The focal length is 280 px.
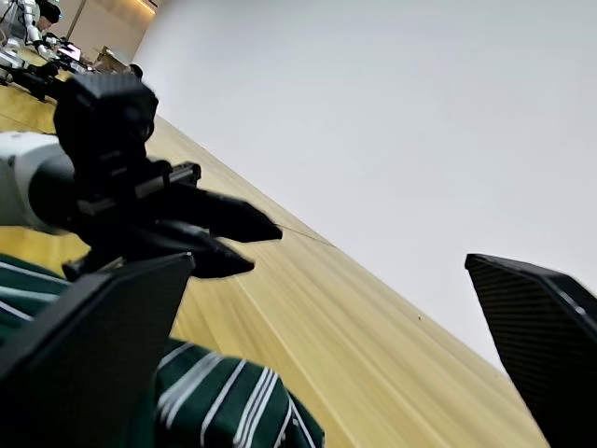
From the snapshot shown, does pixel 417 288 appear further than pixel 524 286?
Yes

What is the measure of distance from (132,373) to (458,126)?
0.832 m

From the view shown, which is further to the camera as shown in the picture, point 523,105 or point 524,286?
point 523,105

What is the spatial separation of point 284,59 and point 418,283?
97.1 cm

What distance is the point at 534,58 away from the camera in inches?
24.50

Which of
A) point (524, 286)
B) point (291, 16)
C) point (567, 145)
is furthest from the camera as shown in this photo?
point (291, 16)

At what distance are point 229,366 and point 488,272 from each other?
18.2 cm

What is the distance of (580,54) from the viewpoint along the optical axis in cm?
56.4

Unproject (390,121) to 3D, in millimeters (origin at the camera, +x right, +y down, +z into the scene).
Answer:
(244, -340, 824)

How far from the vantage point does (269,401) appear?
19.1 centimetres

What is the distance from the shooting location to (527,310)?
64 millimetres

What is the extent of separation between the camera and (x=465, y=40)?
731 mm

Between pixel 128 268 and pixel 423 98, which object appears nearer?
pixel 128 268

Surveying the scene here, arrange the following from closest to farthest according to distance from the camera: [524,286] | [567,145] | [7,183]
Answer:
1. [524,286]
2. [7,183]
3. [567,145]

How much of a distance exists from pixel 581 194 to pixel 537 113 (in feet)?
0.645

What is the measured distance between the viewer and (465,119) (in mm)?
702

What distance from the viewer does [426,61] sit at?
2.571 feet

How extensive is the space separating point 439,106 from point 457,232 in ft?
1.118

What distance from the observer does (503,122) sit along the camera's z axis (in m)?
0.645

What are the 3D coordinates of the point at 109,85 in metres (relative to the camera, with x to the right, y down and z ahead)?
(-0.117, -0.091, 0.168)

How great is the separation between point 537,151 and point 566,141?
1.99 inches

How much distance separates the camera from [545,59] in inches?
23.96

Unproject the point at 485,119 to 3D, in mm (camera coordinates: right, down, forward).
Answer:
(425, -285, 673)
